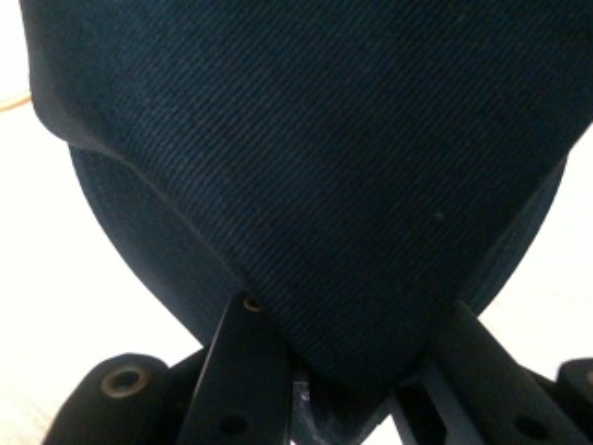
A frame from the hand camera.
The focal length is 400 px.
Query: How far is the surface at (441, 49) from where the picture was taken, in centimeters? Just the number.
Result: 6.7
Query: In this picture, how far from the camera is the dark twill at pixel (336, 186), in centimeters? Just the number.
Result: 7.1
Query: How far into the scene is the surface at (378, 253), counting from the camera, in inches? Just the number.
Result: 2.8
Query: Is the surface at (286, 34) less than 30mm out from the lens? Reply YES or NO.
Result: NO
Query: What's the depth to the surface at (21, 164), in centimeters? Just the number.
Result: 21.0
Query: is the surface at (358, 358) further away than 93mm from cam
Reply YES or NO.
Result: NO
